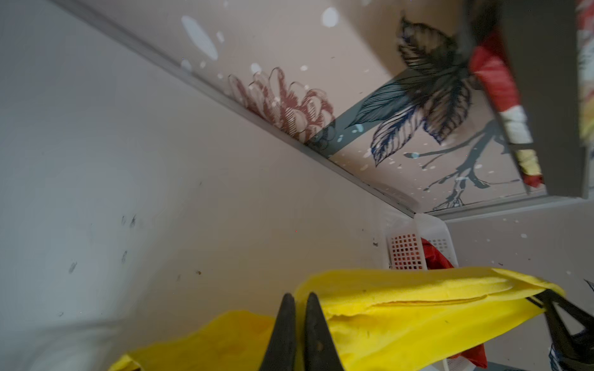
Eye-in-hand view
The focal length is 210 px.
In this image, the depth of the spot at pixel 444,100 is roughly 41.4 cm.
Of the spot at pixel 334,211 and the spot at pixel 203,222, the more distant from the viewpoint is the spot at pixel 334,211.
Along the camera's viewing axis, the spot at pixel 486,217 is 74.6 cm out.
The distance between the lens and the spot at pixel 129,270 is 24.2 cm.
